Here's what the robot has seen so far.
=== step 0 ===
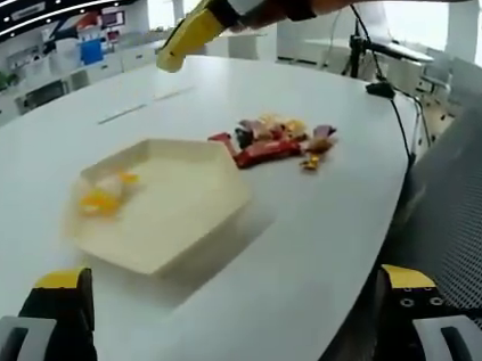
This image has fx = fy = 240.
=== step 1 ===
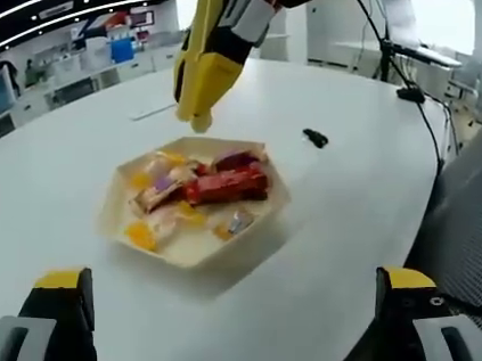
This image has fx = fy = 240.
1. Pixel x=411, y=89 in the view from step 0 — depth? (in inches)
~88.0 in
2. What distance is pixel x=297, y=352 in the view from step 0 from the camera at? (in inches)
~5.4 in
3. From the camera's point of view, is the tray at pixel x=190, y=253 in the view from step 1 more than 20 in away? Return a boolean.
False
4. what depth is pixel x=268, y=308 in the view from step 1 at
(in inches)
~6.8 in
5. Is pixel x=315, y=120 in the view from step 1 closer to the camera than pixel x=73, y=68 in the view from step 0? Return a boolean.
True
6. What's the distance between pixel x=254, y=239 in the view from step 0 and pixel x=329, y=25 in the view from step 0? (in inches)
~189.8 in
